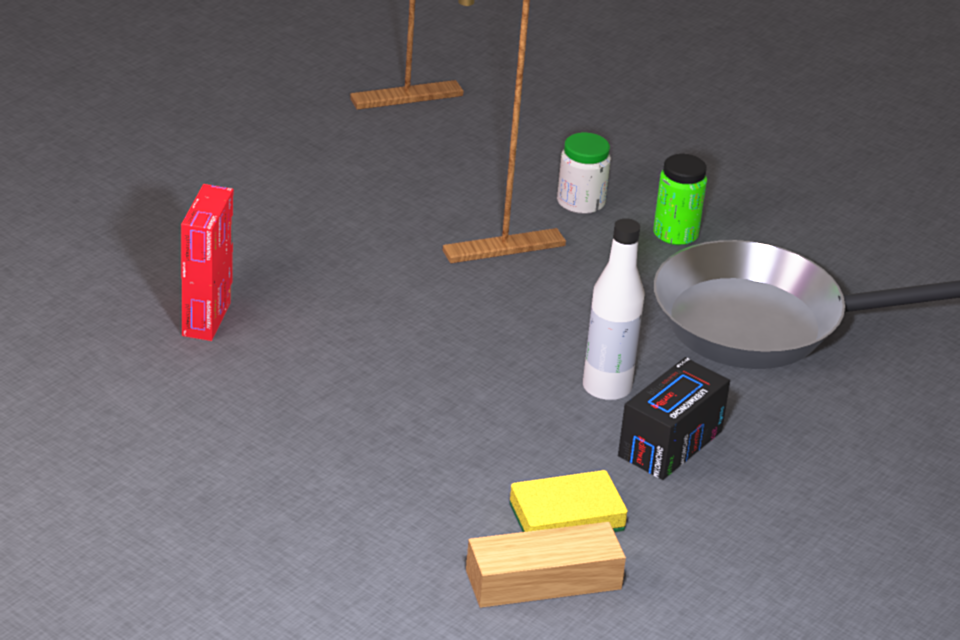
[INFO] sensor-to-pixel (691, 250) distance (cm): 303
[INFO] the box at (207, 262) depth estimate (cm): 281
[INFO] which farther the block at (545, 564) vs pixel (71, 311): pixel (71, 311)
[INFO] estimated depth of pixel (569, 604) (cm): 254
[INFO] distance from camera to the jar at (584, 173) (cm): 312
[INFO] pixel (828, 257) depth from viewpoint (cm): 312
